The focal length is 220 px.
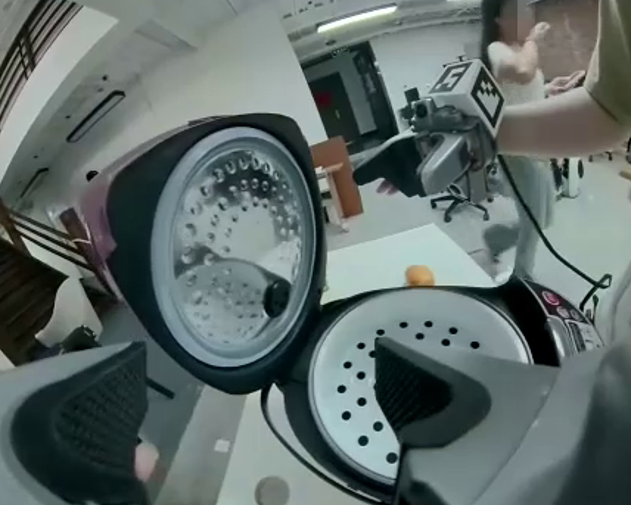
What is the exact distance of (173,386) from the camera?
39.33 inches

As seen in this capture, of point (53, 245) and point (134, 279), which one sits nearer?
point (134, 279)

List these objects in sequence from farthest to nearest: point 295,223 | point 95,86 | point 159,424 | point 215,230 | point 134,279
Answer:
1. point 95,86
2. point 159,424
3. point 295,223
4. point 215,230
5. point 134,279

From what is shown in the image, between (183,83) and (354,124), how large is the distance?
350.8cm

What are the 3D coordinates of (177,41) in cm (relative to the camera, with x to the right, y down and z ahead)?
(-136.1, -233.7, 149.3)

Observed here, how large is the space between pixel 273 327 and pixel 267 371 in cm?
4.8

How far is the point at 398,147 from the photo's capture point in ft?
0.937

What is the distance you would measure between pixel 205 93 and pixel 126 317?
2.766 m

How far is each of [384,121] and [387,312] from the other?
202.38 inches

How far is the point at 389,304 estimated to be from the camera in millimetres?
320

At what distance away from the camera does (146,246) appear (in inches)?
3.93

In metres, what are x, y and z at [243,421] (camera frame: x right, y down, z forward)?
(-0.123, 0.342, 0.372)

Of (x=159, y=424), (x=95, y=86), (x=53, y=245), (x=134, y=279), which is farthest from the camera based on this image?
(x=53, y=245)

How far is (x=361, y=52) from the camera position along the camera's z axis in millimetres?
3578

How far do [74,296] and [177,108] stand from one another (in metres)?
2.556

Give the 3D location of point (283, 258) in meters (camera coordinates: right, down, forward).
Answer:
(-0.037, 0.007, 0.261)

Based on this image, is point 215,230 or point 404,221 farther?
point 404,221

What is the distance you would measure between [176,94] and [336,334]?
312.1 centimetres

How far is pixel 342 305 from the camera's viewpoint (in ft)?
1.074

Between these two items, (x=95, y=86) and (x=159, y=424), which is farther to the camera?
(x=95, y=86)

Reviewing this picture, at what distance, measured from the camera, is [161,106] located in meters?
1.991

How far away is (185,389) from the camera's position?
976 mm

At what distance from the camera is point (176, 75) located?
6.057 ft
